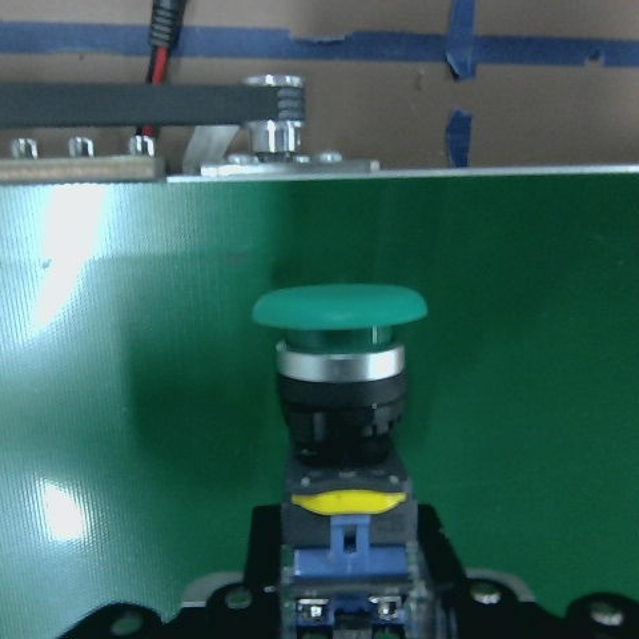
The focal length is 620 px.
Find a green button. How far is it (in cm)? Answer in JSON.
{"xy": [330, 306], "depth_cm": 13.6}
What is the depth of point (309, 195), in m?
0.159
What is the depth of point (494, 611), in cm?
10.7
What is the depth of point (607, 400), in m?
0.186
